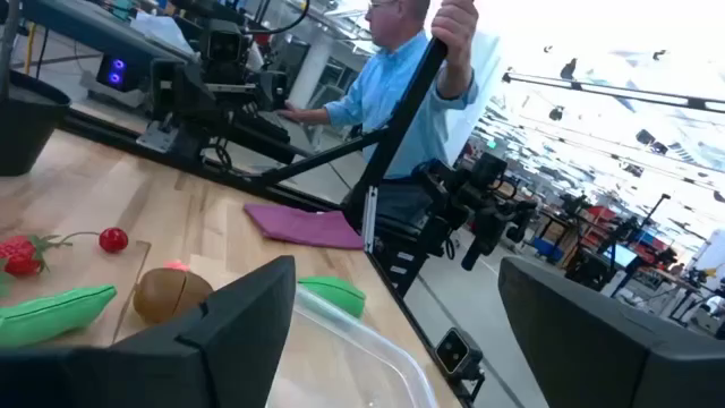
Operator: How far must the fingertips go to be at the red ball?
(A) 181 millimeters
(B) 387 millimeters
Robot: (B)
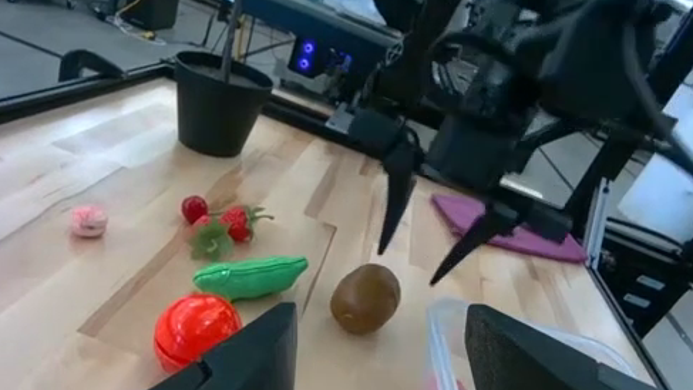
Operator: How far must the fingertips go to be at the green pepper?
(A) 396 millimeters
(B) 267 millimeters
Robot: (B)
